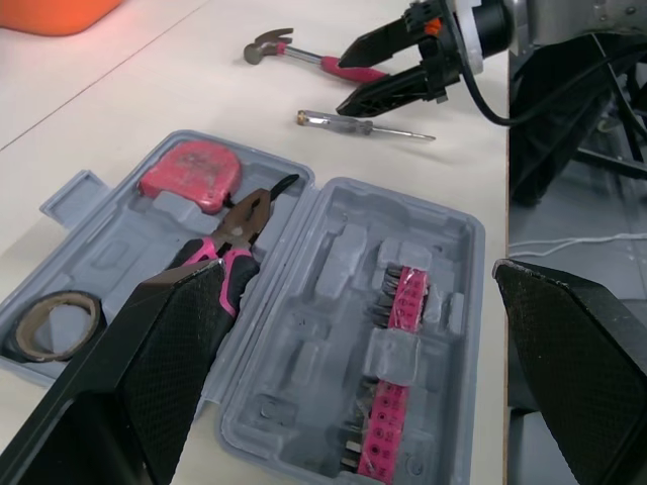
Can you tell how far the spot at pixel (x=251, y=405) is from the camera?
Roughly 19.8 cm.
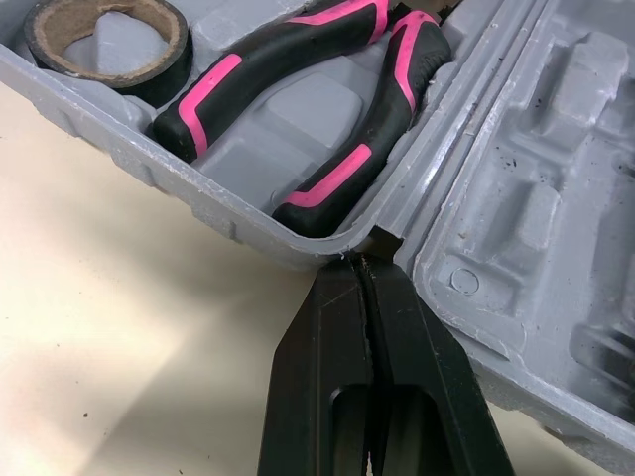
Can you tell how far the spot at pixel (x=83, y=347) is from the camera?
Roughly 9.2 cm.
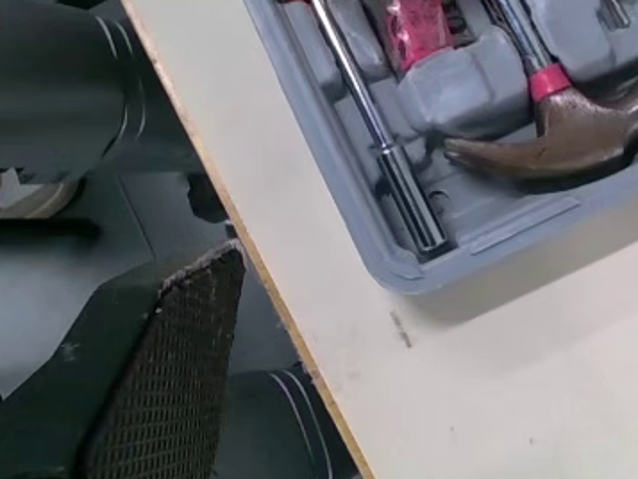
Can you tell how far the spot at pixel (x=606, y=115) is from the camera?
Roughly 19.4 cm.
